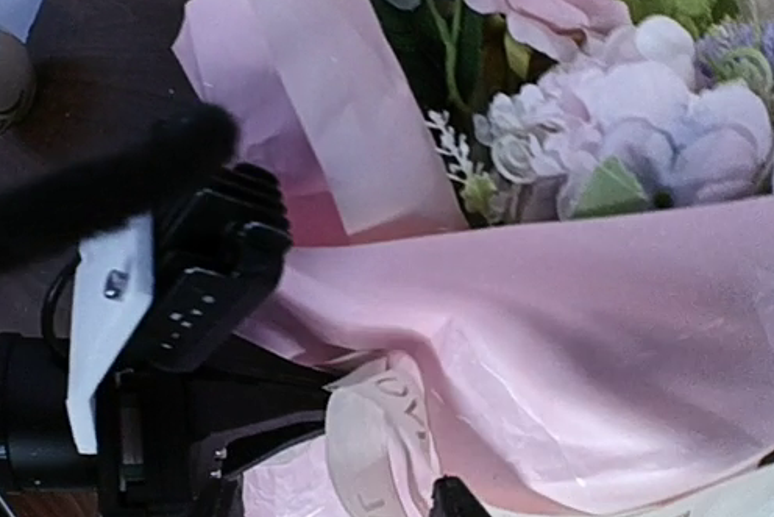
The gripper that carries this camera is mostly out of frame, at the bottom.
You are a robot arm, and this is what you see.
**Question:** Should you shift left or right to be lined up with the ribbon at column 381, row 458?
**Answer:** Right, no doubt.

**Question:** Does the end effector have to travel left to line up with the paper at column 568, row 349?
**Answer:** no

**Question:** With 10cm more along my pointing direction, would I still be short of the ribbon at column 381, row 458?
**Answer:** no

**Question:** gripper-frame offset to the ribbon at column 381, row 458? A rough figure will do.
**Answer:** Move the gripper 2cm right, 6cm down and 6cm forward.

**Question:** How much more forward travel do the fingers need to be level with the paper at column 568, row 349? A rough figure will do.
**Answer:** 4cm more.

